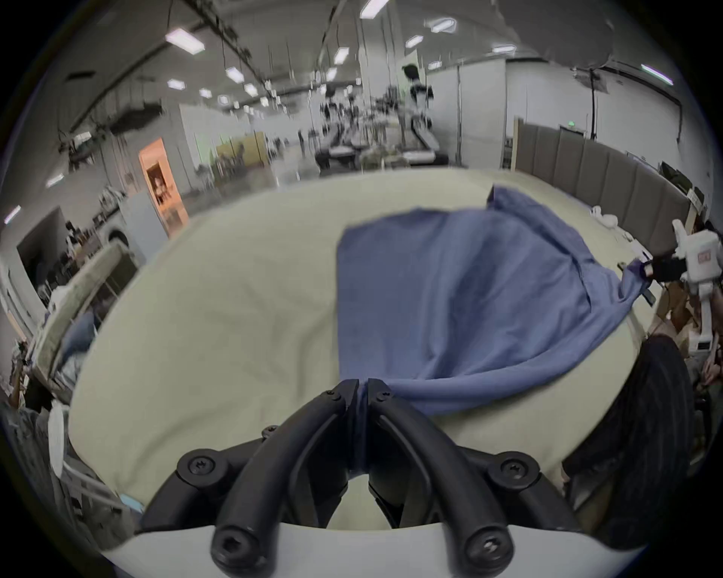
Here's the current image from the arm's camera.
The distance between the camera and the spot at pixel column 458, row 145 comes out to 280.4 centimeters.
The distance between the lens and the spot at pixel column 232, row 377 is 21.8 centimeters.
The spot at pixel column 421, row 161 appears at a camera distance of 220.2 centimeters.
